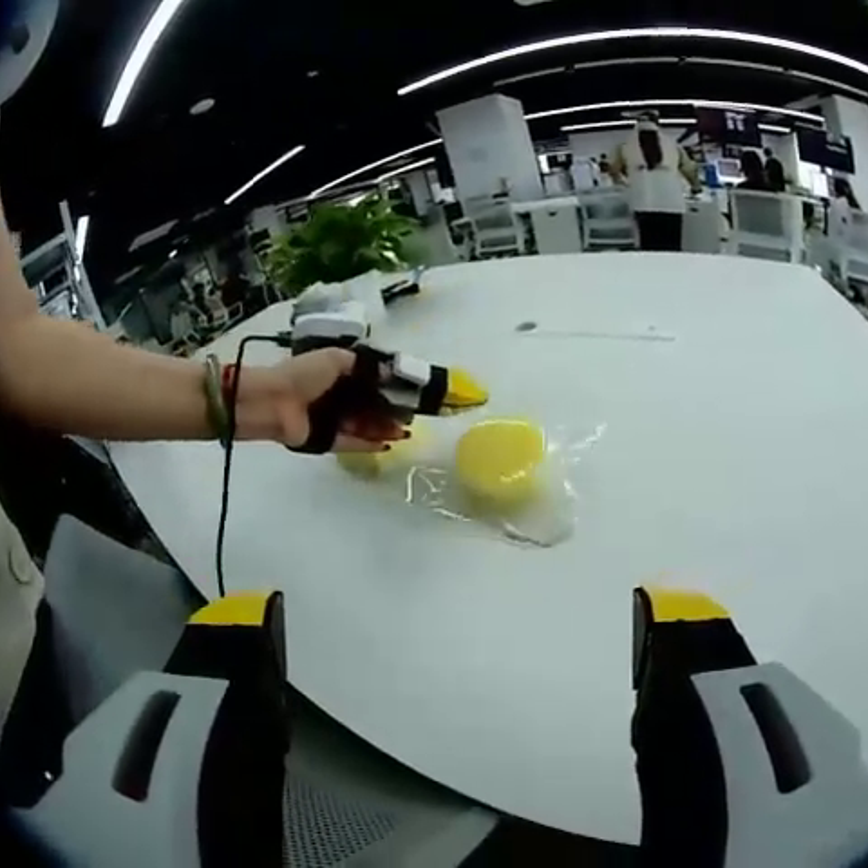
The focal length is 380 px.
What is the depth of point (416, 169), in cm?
495.2
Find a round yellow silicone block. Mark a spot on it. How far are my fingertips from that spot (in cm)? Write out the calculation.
Where the fingertips would meet: at (490, 583), depth ~ 12.8 cm
Round yellow silicone block: at (501, 451), depth ~ 32.2 cm
Ahead = object depth - fingertip depth = 32.2 - 12.8 = 19.4 cm
Right of the fingertips ~ 2.5 cm
Down from the fingertips ~ -3.6 cm
Total distance = sqrt(ahead**2 + right**2 + down**2) = sqrt(19.4**2 + 2.5**2 + (-3.6)**2) = 19.9 cm
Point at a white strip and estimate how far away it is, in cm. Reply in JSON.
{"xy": [297, 149], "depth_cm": 411.9}
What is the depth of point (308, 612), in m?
0.274
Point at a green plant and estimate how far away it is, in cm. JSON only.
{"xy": [340, 243], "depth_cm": 73.5}
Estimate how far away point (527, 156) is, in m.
4.510
